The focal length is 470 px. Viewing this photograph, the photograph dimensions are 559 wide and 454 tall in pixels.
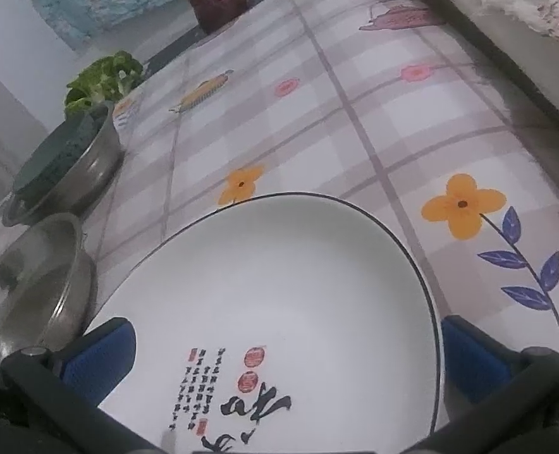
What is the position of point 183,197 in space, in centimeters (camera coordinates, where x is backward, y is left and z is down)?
(-32.8, 6.8, -2.1)

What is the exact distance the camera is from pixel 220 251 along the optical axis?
0.666 feet

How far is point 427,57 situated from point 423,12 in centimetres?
8.1

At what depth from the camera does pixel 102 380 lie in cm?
11.1

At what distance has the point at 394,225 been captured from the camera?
202 millimetres

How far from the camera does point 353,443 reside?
12.9 cm

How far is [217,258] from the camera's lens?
0.667 feet

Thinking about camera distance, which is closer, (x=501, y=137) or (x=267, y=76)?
(x=501, y=137)

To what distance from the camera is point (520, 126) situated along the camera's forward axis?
0.213m

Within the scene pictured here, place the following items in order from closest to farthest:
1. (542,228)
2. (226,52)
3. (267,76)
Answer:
(542,228)
(267,76)
(226,52)

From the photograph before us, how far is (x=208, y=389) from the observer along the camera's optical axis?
0.191 meters

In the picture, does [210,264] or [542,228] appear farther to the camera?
[210,264]

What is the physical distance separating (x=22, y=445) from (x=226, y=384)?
0.138 m

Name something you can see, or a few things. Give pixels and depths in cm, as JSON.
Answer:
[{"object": "plate", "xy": [277, 282], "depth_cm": 18.8}]

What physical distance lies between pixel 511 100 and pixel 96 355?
234mm

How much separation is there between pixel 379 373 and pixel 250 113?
0.259 meters

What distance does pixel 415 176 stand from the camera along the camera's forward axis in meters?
0.214

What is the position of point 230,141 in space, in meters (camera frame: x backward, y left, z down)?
(-0.343, 0.036, -0.063)
